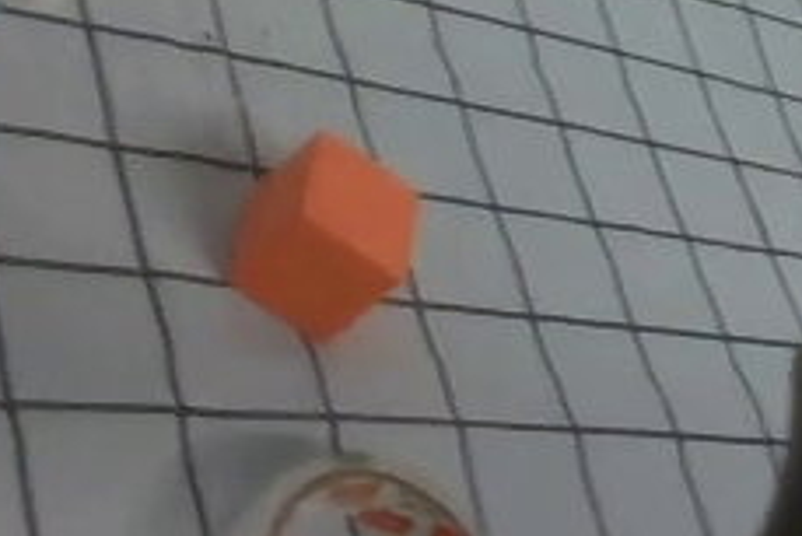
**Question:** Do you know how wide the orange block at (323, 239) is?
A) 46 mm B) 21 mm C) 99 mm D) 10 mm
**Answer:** A)

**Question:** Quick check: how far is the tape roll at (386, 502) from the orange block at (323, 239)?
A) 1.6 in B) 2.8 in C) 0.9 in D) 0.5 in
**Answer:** B)

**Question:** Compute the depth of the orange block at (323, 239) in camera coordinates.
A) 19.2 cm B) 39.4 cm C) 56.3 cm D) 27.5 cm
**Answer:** C)

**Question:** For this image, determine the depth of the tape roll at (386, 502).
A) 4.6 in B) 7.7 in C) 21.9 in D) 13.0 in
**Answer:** C)

